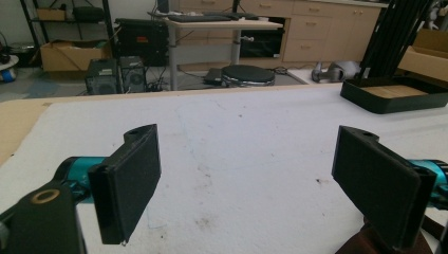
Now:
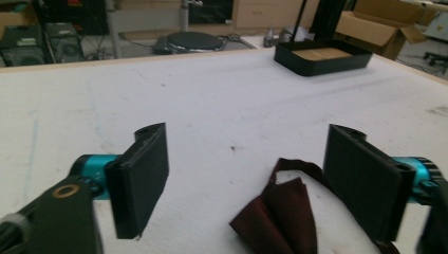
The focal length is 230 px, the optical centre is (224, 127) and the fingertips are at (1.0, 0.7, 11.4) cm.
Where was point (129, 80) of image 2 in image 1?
[210, 110]
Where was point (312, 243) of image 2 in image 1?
out of view
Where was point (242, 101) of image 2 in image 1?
[317, 135]
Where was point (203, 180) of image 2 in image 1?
[295, 209]
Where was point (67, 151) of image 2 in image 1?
[171, 170]
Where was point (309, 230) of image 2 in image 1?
out of view
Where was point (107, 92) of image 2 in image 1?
[193, 120]
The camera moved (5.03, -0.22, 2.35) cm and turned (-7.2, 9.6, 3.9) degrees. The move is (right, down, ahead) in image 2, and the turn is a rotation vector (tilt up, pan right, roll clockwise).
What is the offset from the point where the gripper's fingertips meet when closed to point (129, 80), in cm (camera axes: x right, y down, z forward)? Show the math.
In image 1: (210, 110)
Lens distortion: small
Corrected for the turn = (210, 110) rotated by (7.2, -9.6, -3.9) degrees = (168, 82)
Disparity in x = 168 - 129 = 39 px
Pixels from centre = 168 - 224 = -56 px
Depth = (focal length · move right - pixels from centre · move ahead) / disparity = (230 · 5.03 - (-56) · 2.35) / 39 = (1156.9 - (-131.6)) / 39 = 1288.5 / 39 = 33.0 cm
Right of the camera = (x - centre x) · depth / focal length = (129 - 224) · 33.0 / 230 = -13.6 cm
Down from the camera = (y - centre y) · depth / focal length = (80 - 127) · 33.0 / 230 = -6.7 cm
From the fingertips = (right, down, depth) - fingertips = (-13.6, -6.7, 33.0) - (1.0, 0.7, 11.4) = (-14.6, -7.4, 21.6) cm
Is that point where the fingertips would close? no
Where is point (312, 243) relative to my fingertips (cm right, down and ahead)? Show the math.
In image 1: out of view, so can't triangulate
Depth by eye ≈ 14.7 cm
Right of the camera = (x - centre x) · depth / focal length = (312 - 224) · 14.7 / 230 = 5.6 cm
Down from the camera = (y - centre y) · depth / focal length = (243 - 127) · 14.7 / 230 = 7.4 cm
From the fingertips = (right, down, depth) - fingertips = (5.6, 7.4, 14.7) - (1.0, 0.7, 11.4) = (4.6, 6.7, 3.3) cm
Is that point where the fingertips would close? no
